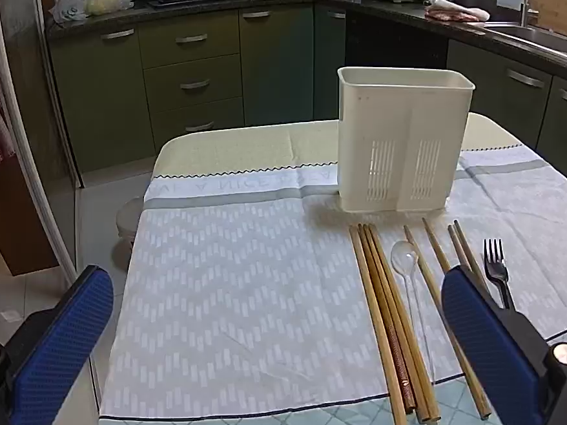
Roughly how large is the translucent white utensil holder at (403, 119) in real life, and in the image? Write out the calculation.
Real size ≈ 16.7 cm
Edges: (406, 68), (406, 210)
Size in the image = 210 − 68 = 142 px
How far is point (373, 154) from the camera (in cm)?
42.0
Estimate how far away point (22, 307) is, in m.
1.158
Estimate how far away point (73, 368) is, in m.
0.083
